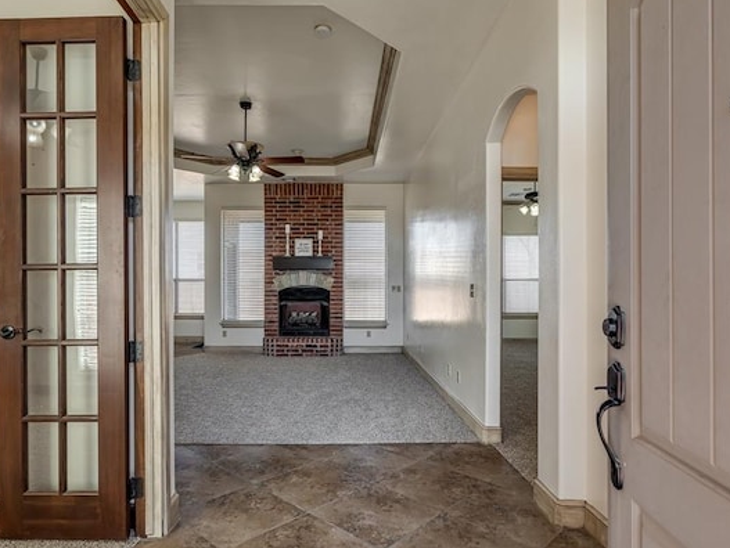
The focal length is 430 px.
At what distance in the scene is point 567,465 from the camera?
6.70 ft

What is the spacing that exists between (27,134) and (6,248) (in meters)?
0.52

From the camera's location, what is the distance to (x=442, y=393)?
4.25 m

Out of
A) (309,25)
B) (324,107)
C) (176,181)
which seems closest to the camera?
(309,25)

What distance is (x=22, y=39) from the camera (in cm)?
184

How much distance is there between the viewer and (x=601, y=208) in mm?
1994

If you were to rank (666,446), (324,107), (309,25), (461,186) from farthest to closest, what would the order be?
1. (324,107)
2. (461,186)
3. (309,25)
4. (666,446)

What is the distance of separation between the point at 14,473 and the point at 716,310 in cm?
247

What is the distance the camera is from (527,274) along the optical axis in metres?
8.70

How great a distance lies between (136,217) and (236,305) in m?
5.35

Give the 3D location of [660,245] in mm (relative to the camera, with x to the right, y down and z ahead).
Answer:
(542, -51, 840)

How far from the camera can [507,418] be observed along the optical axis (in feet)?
12.1

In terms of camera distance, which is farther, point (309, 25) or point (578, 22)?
point (309, 25)

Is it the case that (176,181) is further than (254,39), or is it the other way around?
(176,181)

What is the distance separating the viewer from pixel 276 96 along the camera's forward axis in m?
4.21

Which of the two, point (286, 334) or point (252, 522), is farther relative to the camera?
point (286, 334)

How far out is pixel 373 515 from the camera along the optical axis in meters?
2.08

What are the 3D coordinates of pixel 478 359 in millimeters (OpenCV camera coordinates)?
(821, 626, 3216)

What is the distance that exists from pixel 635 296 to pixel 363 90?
3.73m

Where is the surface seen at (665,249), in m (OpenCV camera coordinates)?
(0.54, -0.04, 0.82)

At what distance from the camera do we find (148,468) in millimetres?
1834

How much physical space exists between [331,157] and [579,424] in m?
5.08

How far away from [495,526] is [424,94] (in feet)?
10.7
